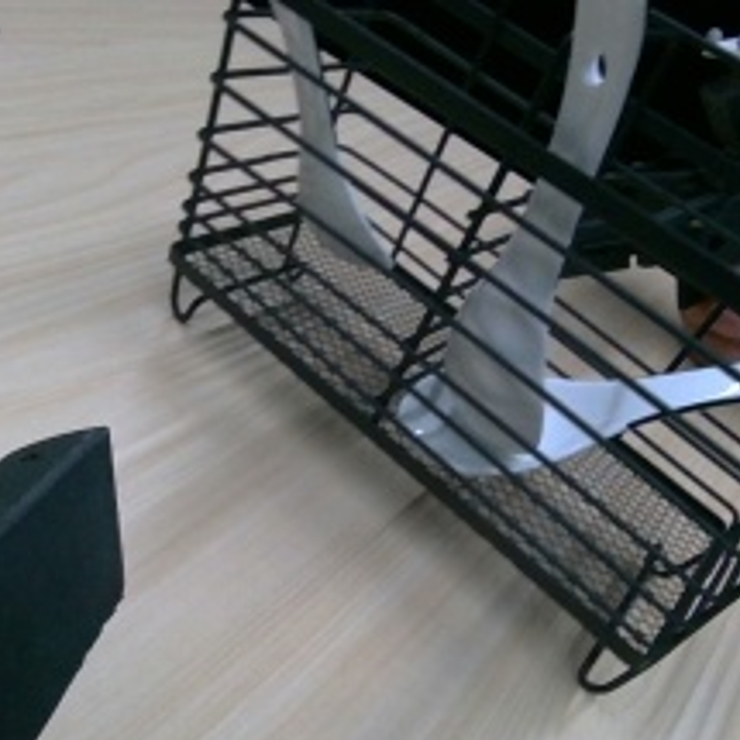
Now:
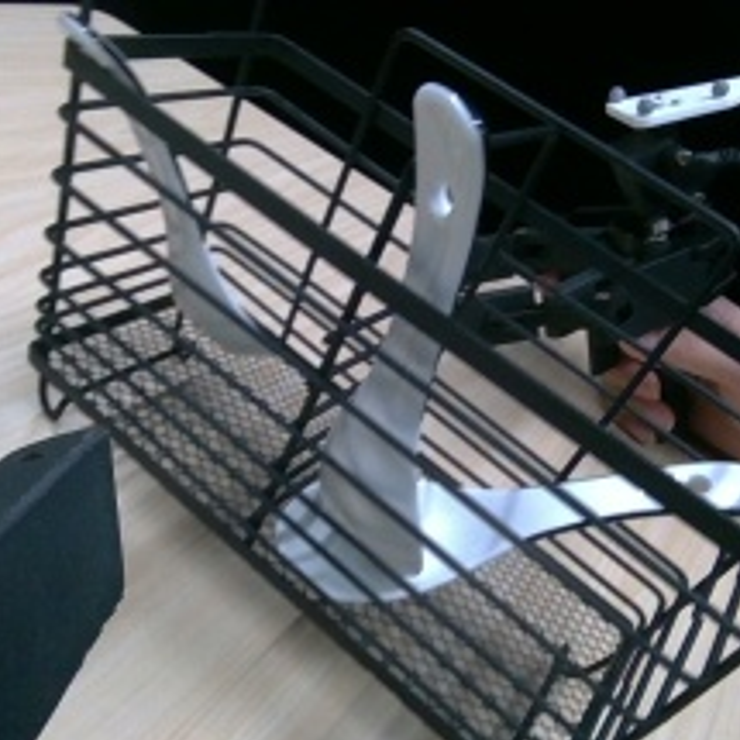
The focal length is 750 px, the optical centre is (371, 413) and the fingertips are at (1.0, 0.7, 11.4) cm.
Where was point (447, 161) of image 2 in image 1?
[610, 28]
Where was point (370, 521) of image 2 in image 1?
[502, 393]
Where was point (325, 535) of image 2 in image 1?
[454, 406]
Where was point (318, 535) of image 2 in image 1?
[448, 406]
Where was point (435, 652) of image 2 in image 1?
[557, 515]
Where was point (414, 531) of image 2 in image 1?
[547, 397]
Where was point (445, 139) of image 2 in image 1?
[612, 6]
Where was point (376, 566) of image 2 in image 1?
[502, 435]
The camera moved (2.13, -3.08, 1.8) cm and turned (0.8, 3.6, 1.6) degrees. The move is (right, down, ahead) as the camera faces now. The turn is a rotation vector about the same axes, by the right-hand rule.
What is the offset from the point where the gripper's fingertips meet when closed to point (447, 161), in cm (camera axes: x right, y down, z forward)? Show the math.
Same point in image 1: (610, 28)
Lens distortion: small
Without the rotation = (610, 28) rotated by (-0.8, -3.6, -1.6) degrees = (547, 42)
Shift in y = 42 - 161 = -119 px
Pixels from centre = 42 - 413 = -371 px
Depth = (focal length * move down - pixels from centre * move ahead) / shift = (750 * (-3.08) - (-371) * 1.8) / (-119) = (-2310 - (-667.8)) / (-119) = -1642.2 / (-119) = 13.8 cm
Right of the camera = (x - centre x) * depth / focal length = (447 - 371) * 13.8 / 750 = 1.4 cm
Down from the camera = (y - centre y) * depth / focal length = (161 - 413) * 13.8 / 750 = -4.6 cm
From the fingertips = (right, down, depth) - fingertips = (1.4, -4.6, 13.8) - (1.0, 0.7, 11.4) = (0.4, -5.3, 2.4) cm
Between the fingers? no
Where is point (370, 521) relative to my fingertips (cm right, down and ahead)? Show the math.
Same point in image 1: (502, 393)
Lens distortion: small
Without the rotation = (502, 393) rotated by (-0.8, -3.6, -1.6) degrees = (453, 401)
Shift in y = 401 - 521 = -120 px
Pixels from centre = 401 - 413 = -12 px
Depth = (focal length * move down - pixels from centre * move ahead) / shift = (750 * (-3.08) - (-12) * 1.8) / (-120) = (-2310 - (-21.6)) / (-120) = -2288.4 / (-120) = 19.1 cm
Right of the camera = (x - centre x) * depth / focal length = (370 - 371) * 19.1 / 750 = 0.0 cm
Down from the camera = (y - centre y) * depth / focal length = (521 - 413) * 19.1 / 750 = 2.8 cm
From the fingertips = (right, down, depth) - fingertips = (0.0, 2.8, 19.1) - (1.0, 0.7, 11.4) = (-1.0, 2.1, 7.7) cm
Between the fingers? no
